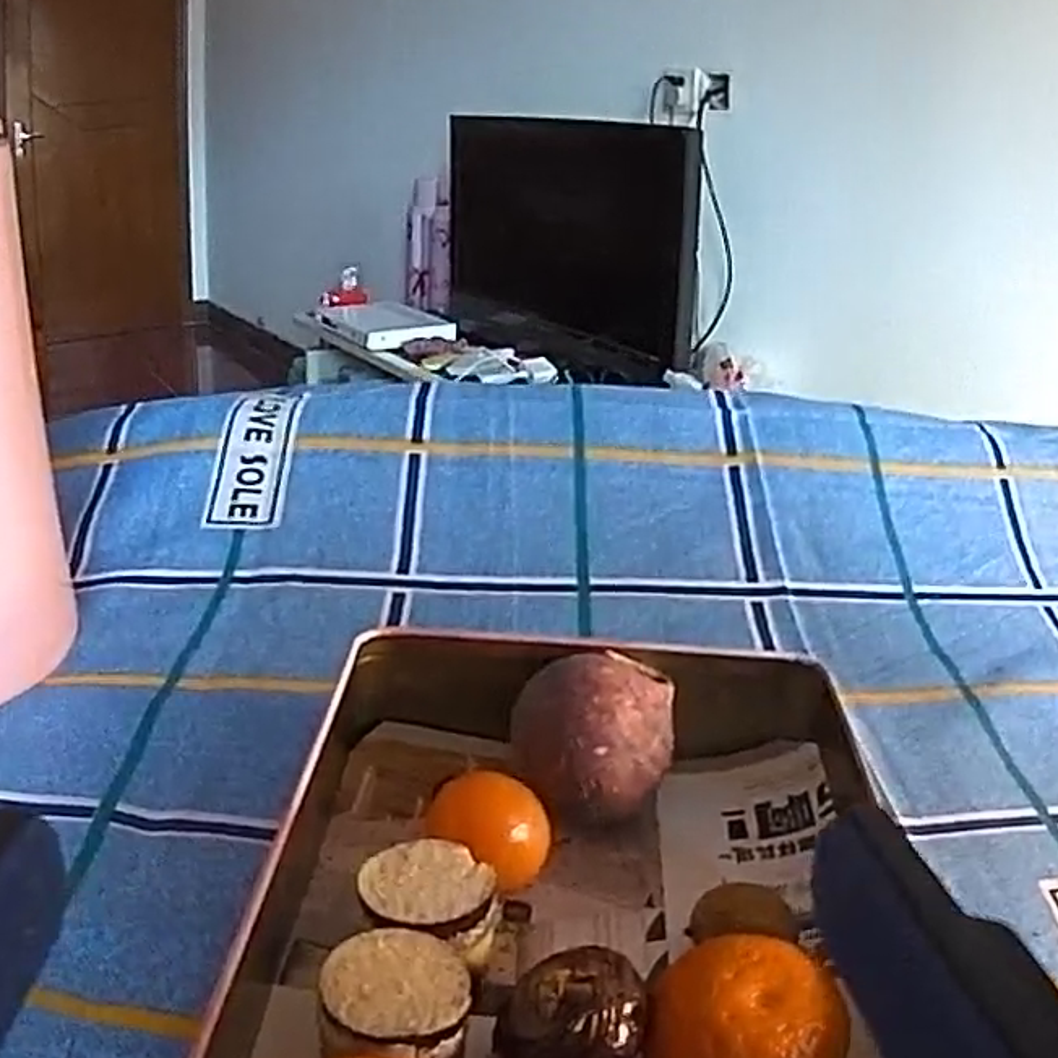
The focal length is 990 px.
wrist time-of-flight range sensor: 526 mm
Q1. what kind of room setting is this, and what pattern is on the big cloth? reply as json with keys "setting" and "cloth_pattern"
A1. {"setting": "indoor room in a home", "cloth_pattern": "plaid"}

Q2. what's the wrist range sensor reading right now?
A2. the wrist range sensor reads 526 mm.

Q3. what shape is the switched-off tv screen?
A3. a flat rectangle

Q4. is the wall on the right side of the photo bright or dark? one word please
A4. bright

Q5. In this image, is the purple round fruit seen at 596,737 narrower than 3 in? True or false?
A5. True

